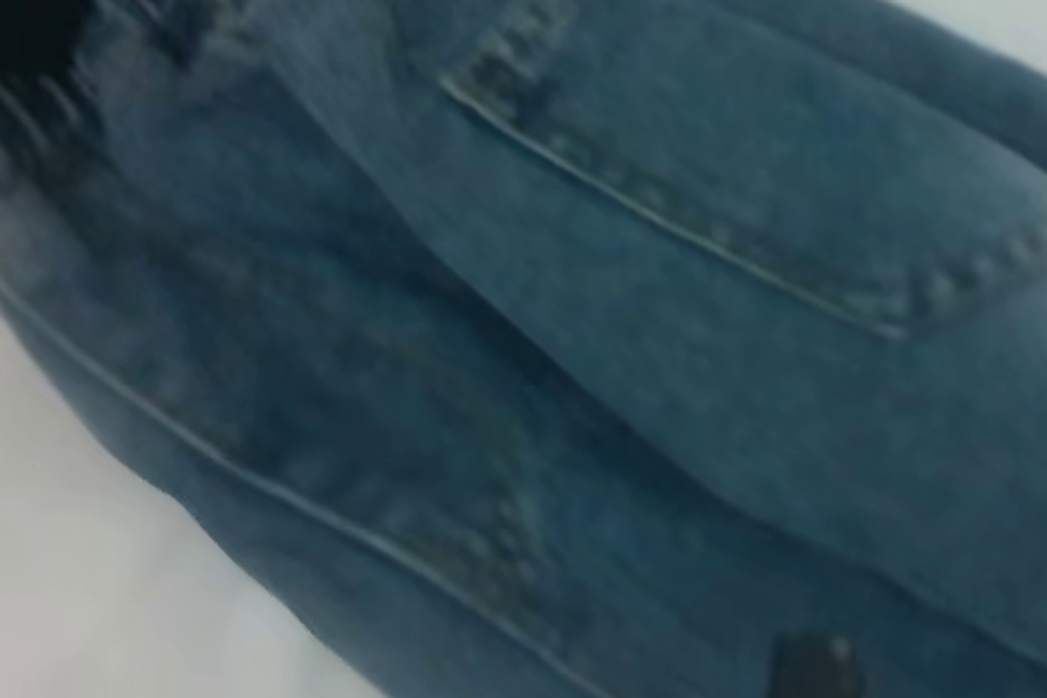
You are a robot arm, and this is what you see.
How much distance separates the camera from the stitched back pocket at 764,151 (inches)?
~12.3in
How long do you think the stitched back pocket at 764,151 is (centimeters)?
~13.6cm
